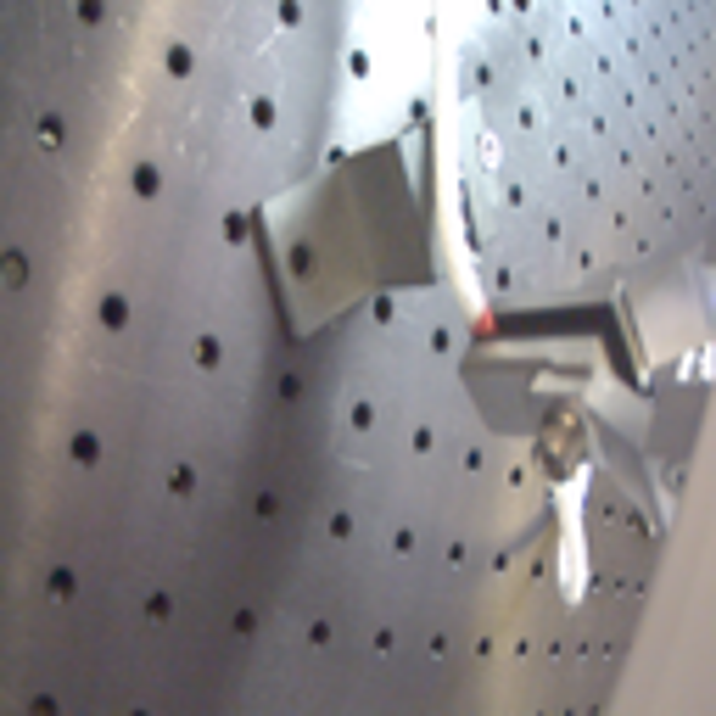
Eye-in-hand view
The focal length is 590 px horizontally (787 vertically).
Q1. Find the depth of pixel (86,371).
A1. Maybe 12 cm.

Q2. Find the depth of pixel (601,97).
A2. Maybe 25 cm.

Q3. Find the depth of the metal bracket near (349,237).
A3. Maybe 16 cm.

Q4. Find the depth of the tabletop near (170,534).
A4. Maybe 14 cm.

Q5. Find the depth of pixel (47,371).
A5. Maybe 12 cm.

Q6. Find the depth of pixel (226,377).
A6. Maybe 14 cm.

